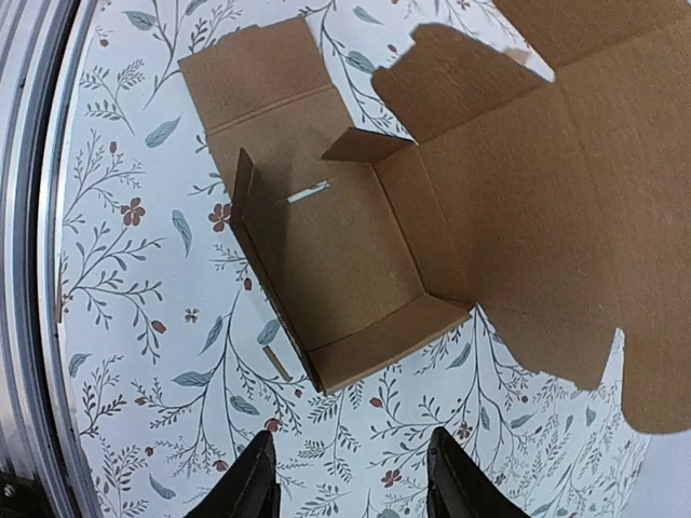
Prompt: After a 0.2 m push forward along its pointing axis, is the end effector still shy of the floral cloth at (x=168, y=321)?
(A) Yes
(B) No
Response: (B) No

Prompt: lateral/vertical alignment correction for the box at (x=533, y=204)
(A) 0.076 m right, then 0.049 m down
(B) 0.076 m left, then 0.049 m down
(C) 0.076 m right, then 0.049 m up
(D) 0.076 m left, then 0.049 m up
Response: (C) 0.076 m right, then 0.049 m up

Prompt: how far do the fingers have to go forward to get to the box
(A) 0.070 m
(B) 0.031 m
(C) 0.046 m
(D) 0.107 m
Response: (A) 0.070 m

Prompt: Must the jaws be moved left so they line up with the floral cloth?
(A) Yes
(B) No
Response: (A) Yes

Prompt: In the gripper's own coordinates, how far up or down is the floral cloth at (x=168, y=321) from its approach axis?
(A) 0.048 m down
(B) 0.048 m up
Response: (A) 0.048 m down

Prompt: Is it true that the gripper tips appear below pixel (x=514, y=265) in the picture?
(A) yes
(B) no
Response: (A) yes

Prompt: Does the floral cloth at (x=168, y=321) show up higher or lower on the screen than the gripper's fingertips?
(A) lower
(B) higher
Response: (B) higher

